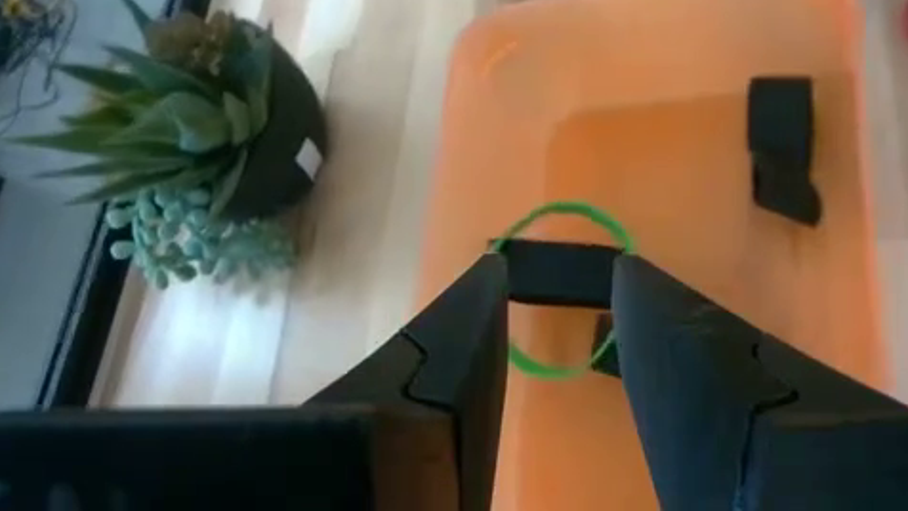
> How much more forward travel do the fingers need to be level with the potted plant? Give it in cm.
13.0 cm
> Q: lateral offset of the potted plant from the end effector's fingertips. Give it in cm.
12.7 cm to the left
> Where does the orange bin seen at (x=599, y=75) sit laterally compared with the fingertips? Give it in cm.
2.6 cm to the right
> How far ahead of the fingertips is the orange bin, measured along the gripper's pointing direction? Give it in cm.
14.5 cm
